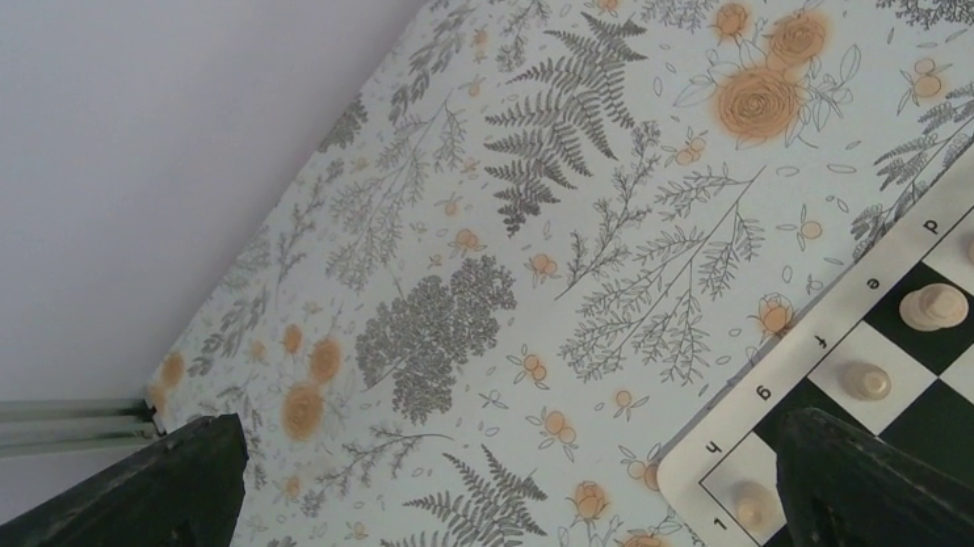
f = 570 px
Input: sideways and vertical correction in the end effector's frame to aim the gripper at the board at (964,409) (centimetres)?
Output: Right 19.9 centimetres, down 9.9 centimetres.
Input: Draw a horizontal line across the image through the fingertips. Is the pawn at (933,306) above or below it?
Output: Above.
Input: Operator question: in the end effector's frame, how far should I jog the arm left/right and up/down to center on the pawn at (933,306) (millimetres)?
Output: Right 164 millimetres, down 43 millimetres.
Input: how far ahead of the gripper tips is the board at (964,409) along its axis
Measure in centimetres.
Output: ~12.1 centimetres.
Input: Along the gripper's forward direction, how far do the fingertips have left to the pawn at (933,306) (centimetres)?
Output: ~11.4 centimetres.
